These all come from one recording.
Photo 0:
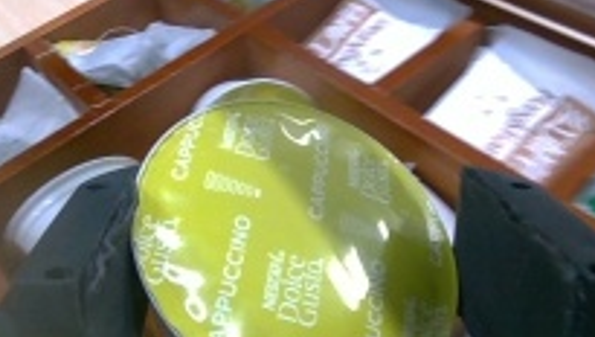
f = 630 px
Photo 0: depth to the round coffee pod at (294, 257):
3.3in
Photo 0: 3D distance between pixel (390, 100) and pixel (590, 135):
2.5in
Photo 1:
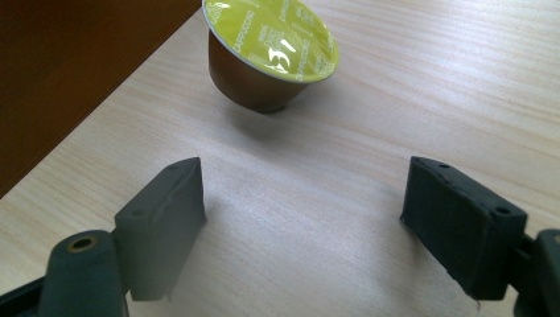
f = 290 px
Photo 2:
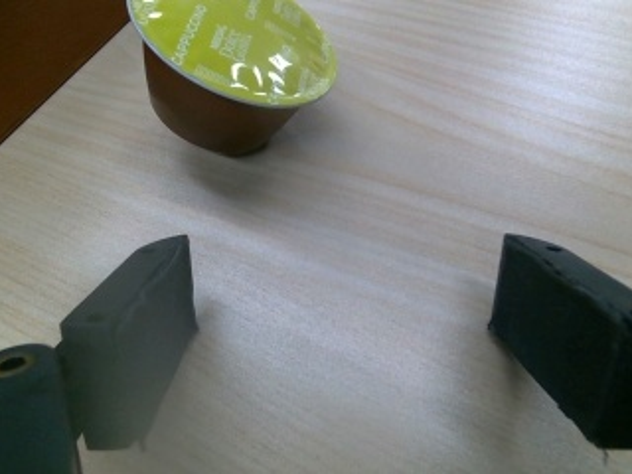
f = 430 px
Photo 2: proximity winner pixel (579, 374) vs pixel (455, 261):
pixel (579, 374)
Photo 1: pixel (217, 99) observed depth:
5.2in
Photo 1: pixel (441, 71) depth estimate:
5.5in
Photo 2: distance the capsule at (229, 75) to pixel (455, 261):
2.9in
